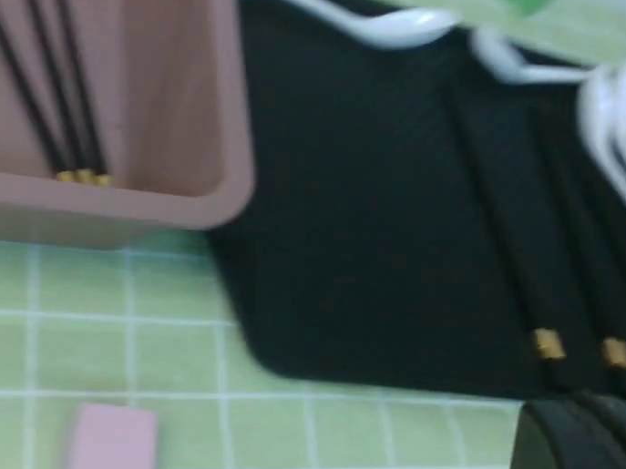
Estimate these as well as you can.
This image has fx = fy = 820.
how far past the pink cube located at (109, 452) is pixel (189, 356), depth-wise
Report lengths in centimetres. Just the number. 8.3
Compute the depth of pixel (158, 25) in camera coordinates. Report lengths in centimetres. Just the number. 46.3
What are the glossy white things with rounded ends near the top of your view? They look like white spoons.
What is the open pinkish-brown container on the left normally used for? It is normally used for holding or storing small items.
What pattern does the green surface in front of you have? It has a grid of white lines.
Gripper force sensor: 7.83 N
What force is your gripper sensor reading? 7.83 N
